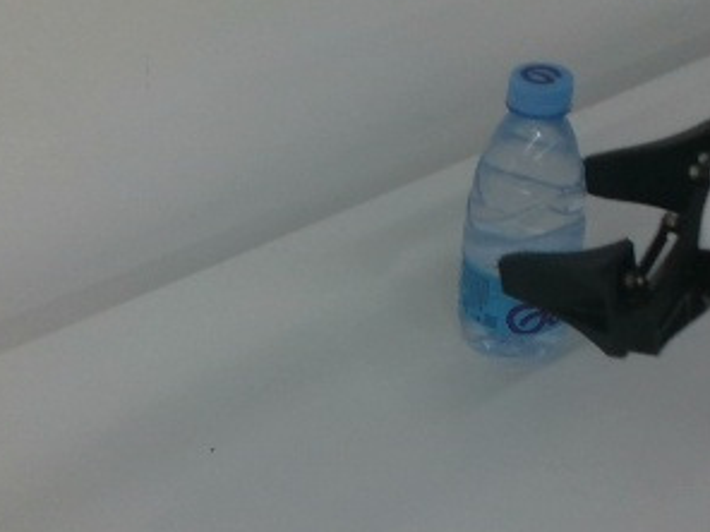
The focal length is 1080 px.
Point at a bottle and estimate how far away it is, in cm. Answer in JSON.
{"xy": [528, 178], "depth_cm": 55.0}
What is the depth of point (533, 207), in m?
0.557
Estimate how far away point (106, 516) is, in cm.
54.6
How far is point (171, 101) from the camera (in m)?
0.665
